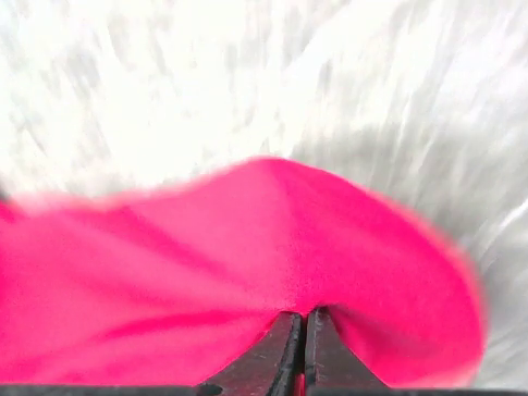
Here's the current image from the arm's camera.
Left or right: where is the pink cloth at (152, 288) relative to the jaws?

left

I want to know how far the pink cloth at (152, 288) is from the camera. I need it in cm.

31 cm

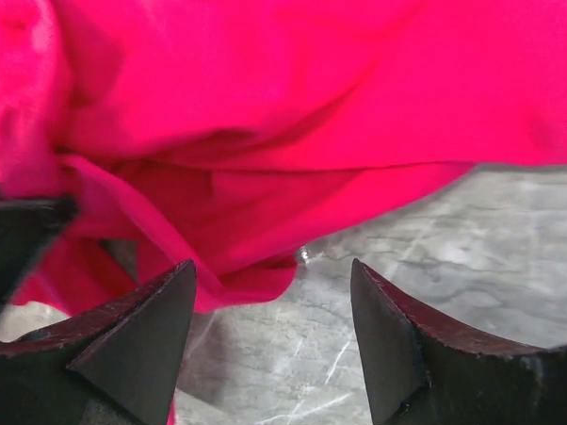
Left or right: where is the cloth at (221, 134) relative to the jaws?

left

I want to know how far the cloth at (221, 134) is from the camera. I need it in cm.

17 cm

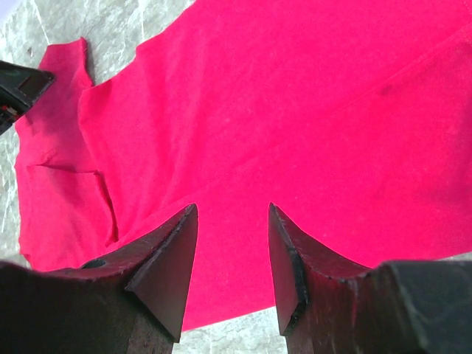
Left or right: where is the cloth at (321, 110) relative to the jaws?

right

I want to know how far the cloth at (321, 110) is from the camera. I need it in cm.

25 cm

